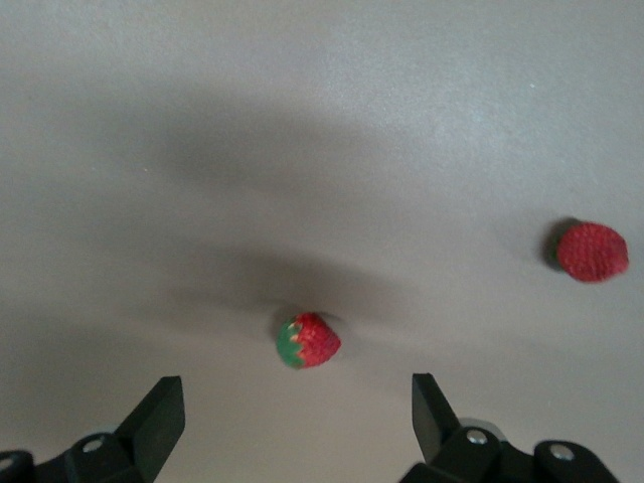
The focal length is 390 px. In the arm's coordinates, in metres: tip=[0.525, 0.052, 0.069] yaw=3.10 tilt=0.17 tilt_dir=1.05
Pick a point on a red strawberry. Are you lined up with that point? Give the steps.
Red strawberry: at (591, 251)
Where the gripper would land: (312, 322)
Gap right in the picture ≈ 0.140 m
Gap up in the picture ≈ 0.046 m
Picture right, in the arm's axes = (cos(yaw), sin(yaw)) = (cos(3.10), sin(3.10)) = (-0.999, 0.042)
Picture up, in the arm's axes = (-sin(yaw), cos(yaw)) = (-0.042, -0.999)
Move = gap right × picture right + gap up × picture up = 0.140 × (-0.999, 0.042) + 0.046 × (-0.042, -0.999) = (-0.142, -0.040) m
Target = tip + move = (0.525, 0.052) + (-0.142, -0.040) = (0.383, 0.012) m
Distance to move = √((-0.142)² + (-0.040)²) = 0.148 m
Lined up (within 0.02 m)? 0.148 ≥ 0.02, so no
